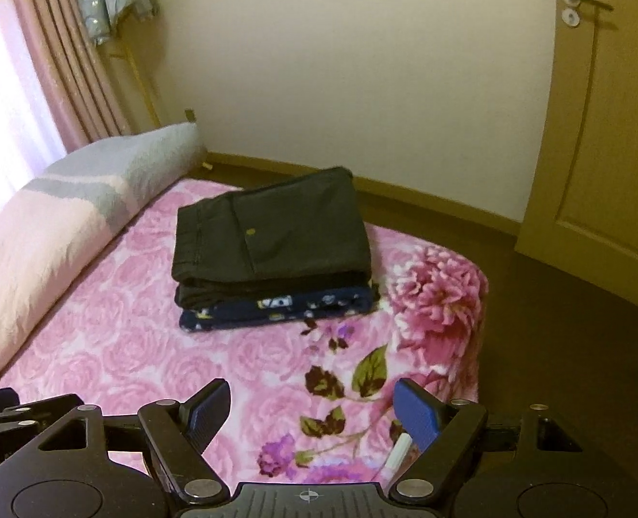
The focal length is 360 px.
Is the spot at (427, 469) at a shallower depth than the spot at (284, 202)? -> Yes.
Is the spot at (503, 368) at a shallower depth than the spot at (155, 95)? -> Yes.
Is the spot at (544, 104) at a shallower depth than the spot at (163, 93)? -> Yes.
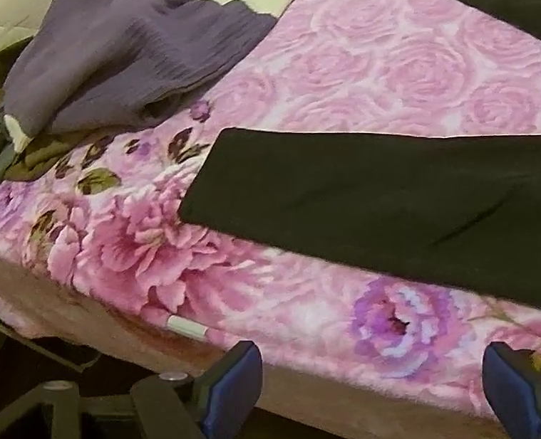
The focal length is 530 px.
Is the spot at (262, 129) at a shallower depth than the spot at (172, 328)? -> No.
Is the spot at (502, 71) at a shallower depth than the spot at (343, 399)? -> No.
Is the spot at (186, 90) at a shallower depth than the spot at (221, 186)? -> No.
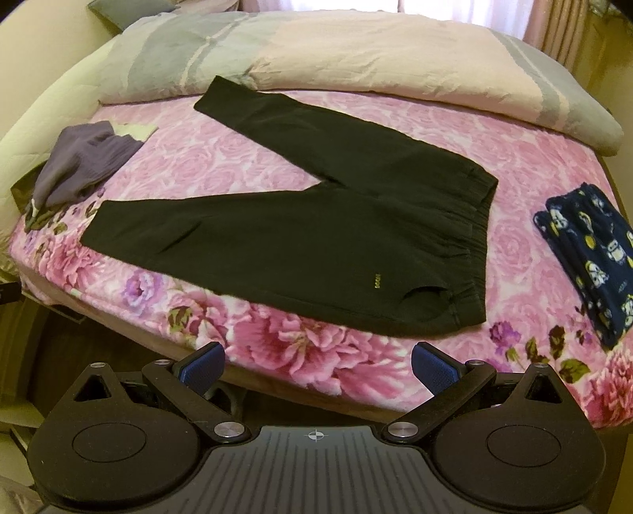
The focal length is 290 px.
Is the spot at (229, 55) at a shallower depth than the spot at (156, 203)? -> No.
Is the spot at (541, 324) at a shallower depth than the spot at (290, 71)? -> Yes.
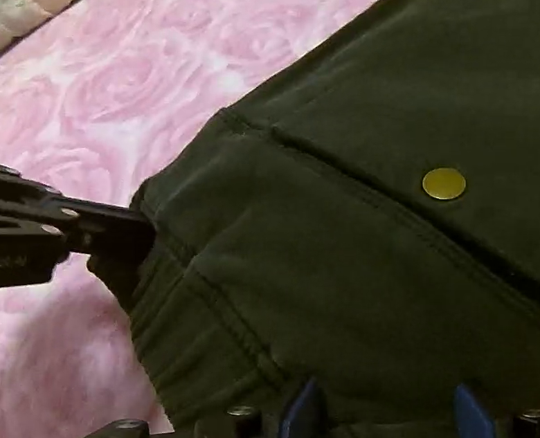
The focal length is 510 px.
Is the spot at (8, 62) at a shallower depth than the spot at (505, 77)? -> No.
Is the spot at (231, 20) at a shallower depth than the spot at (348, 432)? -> No.
